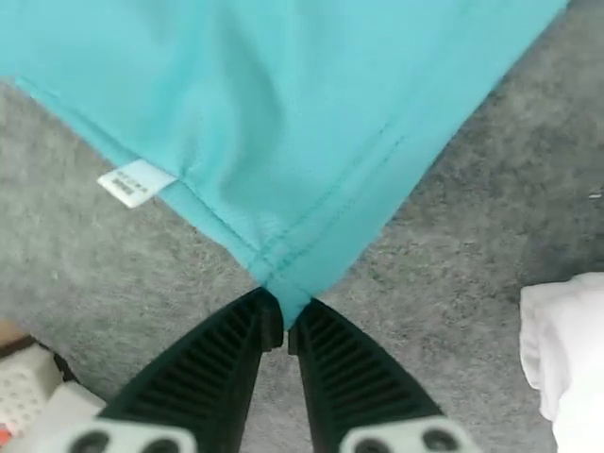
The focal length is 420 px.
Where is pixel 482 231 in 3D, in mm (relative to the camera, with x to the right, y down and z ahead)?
(64, 2, 159)

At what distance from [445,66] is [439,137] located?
0.069 feet

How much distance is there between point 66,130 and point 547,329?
0.600 ft

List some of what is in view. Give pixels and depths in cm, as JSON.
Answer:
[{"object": "small white care label", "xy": [137, 183], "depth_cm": 14.5}]

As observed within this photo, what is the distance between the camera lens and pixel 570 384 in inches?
5.55

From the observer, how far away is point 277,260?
141 mm

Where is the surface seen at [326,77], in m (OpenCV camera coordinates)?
(0.005, -0.046, 0.130)

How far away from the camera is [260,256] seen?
144mm

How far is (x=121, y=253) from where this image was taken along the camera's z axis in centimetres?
18.1

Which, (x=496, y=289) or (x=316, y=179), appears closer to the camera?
(x=316, y=179)

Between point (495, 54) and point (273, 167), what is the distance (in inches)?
2.98

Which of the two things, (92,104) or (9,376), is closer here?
(92,104)

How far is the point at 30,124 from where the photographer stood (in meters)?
0.157

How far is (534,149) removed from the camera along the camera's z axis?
143 mm

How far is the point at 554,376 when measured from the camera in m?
0.151

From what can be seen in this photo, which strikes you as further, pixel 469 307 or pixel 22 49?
pixel 469 307

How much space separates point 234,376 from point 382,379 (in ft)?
0.107

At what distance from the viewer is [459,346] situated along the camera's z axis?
0.615 ft
